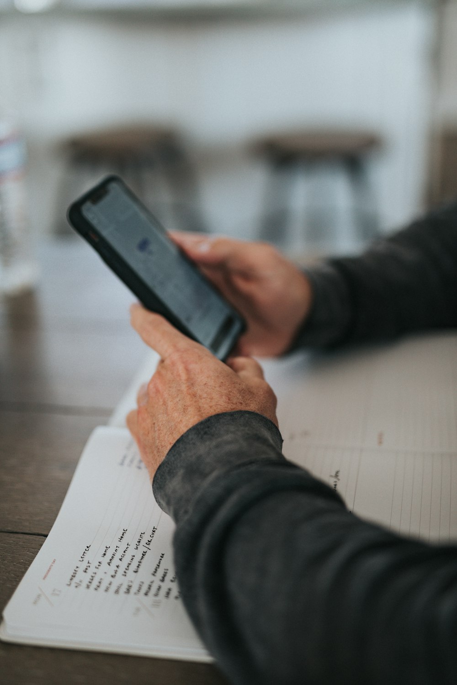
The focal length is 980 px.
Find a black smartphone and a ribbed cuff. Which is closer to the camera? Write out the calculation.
Black smartphone: at (154, 265), depth ≈ 69.1 cm
Ribbed cuff: at (213, 456), depth ≈ 53.4 cm
Compare the depths: 53.4 < 69.1
Answer: ribbed cuff
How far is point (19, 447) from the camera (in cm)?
67.2
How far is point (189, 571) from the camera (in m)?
0.504
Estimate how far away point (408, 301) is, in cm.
79.8
